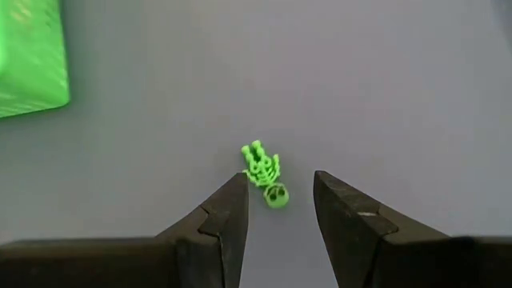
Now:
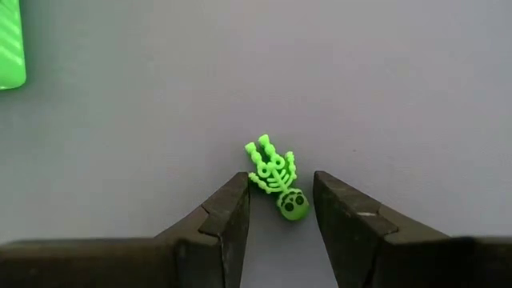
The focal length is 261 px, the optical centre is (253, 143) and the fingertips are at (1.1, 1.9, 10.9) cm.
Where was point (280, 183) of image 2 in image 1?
[267, 179]
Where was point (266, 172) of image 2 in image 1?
[256, 169]
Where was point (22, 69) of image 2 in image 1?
[68, 91]
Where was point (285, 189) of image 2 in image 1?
[270, 183]
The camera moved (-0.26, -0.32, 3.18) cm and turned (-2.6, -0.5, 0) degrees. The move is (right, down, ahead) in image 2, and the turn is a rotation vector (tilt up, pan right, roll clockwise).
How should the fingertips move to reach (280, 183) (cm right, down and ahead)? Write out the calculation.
Same point in image 1: (267, 179)
Lens distortion: small
Corrected for the turn = (267, 179) rotated by (2.6, 0.5, 0) degrees = (269, 167)
Parallax in y = 167 - 183 = -16 px
Pixels from centre = 167 - 143 = 24 px
Depth = (focal length * move down - pixels from centre * move ahead) / parallax = (261 * (-0.32) - 24 * 3.18) / (-16) = (-83.52 - 76.32) / (-16) = -159.84 / (-16) = 10.0 cm
Right of the camera = (x - centre x) * depth / focal length = (280 - 253) * 10.0 / 261 = 1.0 cm
Down from the camera = (y - centre y) * depth / focal length = (183 - 143) * 10.0 / 261 = 1.5 cm
From the fingertips = (right, down, depth) - fingertips = (1.0, 1.5, 10.0) - (1.1, 1.9, 10.9) = (-0.1, -0.4, -0.9) cm
Would the fingertips close on that exact spot? yes
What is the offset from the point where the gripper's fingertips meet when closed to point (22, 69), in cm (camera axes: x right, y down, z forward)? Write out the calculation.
Same point in image 1: (68, 91)
Lens distortion: small
Corrected for the turn = (68, 91) rotated by (2.6, 0.5, 0) degrees = (70, 79)
Parallax in x = 70 - 22 = 48 px
Pixels from centre = 70 - 253 = -183 px
Depth = (focal length * move right - pixels from centre * move ahead) / parallax = (261 * (-0.26) - (-183) * 3.18) / 48 = (-67.86 - (-581.94)) / 48 = 514.08 / 48 = 10.7 cm
Right of the camera = (x - centre x) * depth / focal length = (22 - 253) * 10.7 / 261 = -9.5 cm
Down from the camera = (y - centre y) * depth / focal length = (69 - 143) * 10.7 / 261 = -3.0 cm
From the fingertips = (right, down, depth) - fingertips = (-9.5, -3.0, 10.7) - (1.1, 1.9, 10.9) = (-10.6, -4.9, -0.2) cm
Would the fingertips close on that exact spot? no
